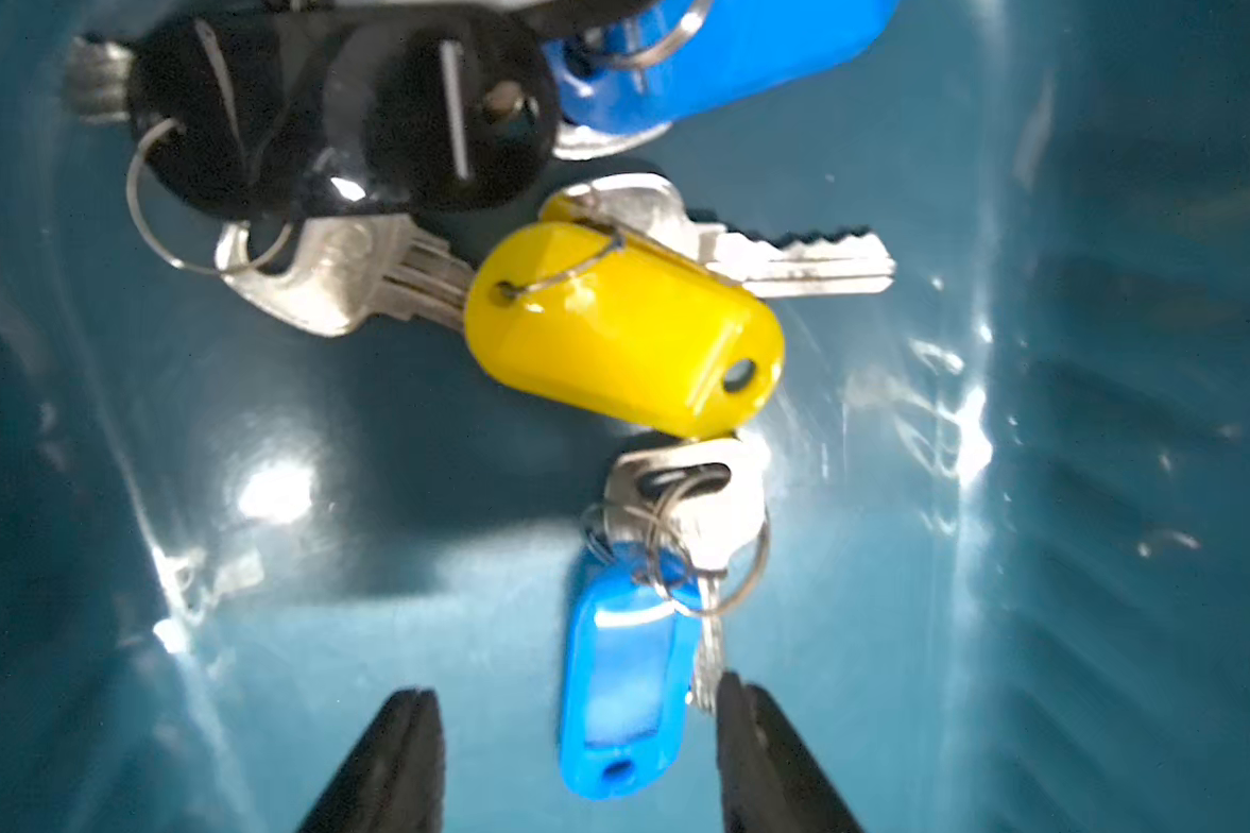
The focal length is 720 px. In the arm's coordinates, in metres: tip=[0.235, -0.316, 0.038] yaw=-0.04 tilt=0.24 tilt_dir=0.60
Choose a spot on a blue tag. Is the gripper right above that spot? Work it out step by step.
Blue tag: at (634, 640)
Spot straight below the gripper: (563, 619)
Error right in the image ≈ 0.011 m
Error up in the image ≈ -0.005 m
Image right, in the arm's axes = (cos(yaw), sin(yaw)) = (cos(-0.04), sin(-0.04)) = (0.999, -0.040)
Image up, in the arm's axes = (-sin(yaw), cos(yaw)) = (0.040, 0.999)
Move = error right × image right + error up × image up = 0.011 × (0.999, -0.040) + (-0.005) × (0.040, 0.999) = (0.011, -0.005) m
New position = tip + move = (0.235, -0.316) + (0.011, -0.005) = (0.246, -0.321) m
Distance to move = √(0.011² + (-0.005)²) = 0.012 m
Lined up (within 0.02 m)? 0.012 < 0.02, so yes
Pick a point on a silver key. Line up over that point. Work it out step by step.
Silver key: at (804, 268)
Spot straight below the gripper: (563, 619)
Error right in the image ≈ 0.035 m
Error up in the image ≈ 0.051 m
Image right, in the arm's axes = (cos(yaw), sin(yaw)) = (cos(-0.04), sin(-0.04)) = (0.999, -0.040)
Image up, in the arm's axes = (-sin(yaw), cos(yaw)) = (0.040, 0.999)
Move = error right × image right + error up × image up = 0.035 × (0.999, -0.040) + 0.051 × (0.040, 0.999) = (0.037, 0.050) m
New position = tip + move = (0.235, -0.316) + (0.037, 0.050) = (0.272, -0.266) m
Distance to move = √(0.037² + 0.050²) = 0.062 m
Lined up to begin with (within 0.02 m)? 0.062 ≥ 0.02, so no
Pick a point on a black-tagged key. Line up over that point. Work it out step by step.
Black-tagged key: at (358, 113)
Spot straight below the gripper: (563, 619)
Error right in the image ≈ -0.023 m
Error up in the image ≈ 0.073 m
Image right, in the arm's axes = (cos(yaw), sin(yaw)) = (cos(-0.04), sin(-0.04)) = (0.999, -0.040)
Image up, in the arm's axes = (-sin(yaw), cos(yaw)) = (0.040, 0.999)
Move = error right × image right + error up × image up = -0.023 × (0.999, -0.040) + 0.073 × (0.040, 0.999) = (-0.020, 0.074) m
New position = tip + move = (0.235, -0.316) + (-0.020, 0.074) = (0.215, -0.242) m
Distance to move = √((-0.020)² + 0.074²) = 0.077 m
Lined up to begin with (within 0.02 m)? 0.077 ≥ 0.02, so no
